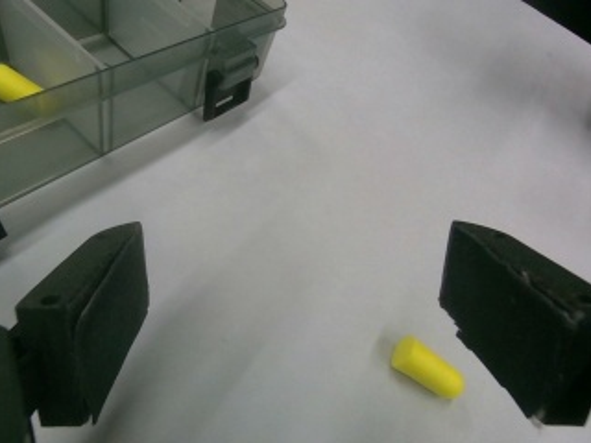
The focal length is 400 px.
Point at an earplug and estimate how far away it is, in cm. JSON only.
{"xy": [427, 366], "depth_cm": 13.4}
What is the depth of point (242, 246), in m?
0.153
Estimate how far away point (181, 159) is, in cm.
16.7
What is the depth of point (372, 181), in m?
0.194
